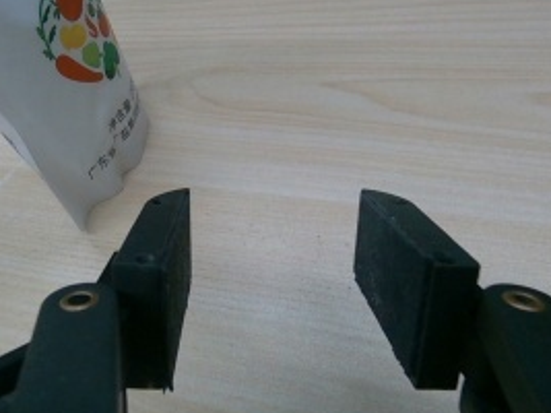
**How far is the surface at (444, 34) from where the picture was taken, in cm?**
22.8 centimetres

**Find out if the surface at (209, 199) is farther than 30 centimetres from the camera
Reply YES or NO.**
NO

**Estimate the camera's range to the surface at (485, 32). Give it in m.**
0.226 metres

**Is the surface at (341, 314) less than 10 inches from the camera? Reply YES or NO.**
YES

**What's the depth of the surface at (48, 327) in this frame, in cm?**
6.0 centimetres

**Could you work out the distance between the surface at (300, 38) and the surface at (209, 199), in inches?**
4.5 inches

